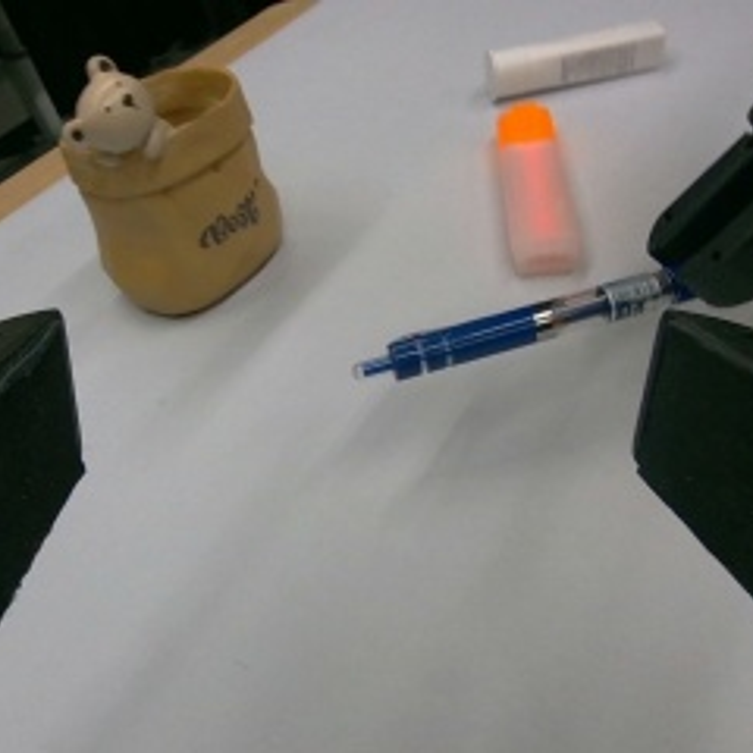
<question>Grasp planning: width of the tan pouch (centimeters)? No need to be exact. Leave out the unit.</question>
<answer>7</answer>
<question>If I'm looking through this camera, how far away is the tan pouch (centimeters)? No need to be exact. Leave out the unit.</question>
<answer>27</answer>
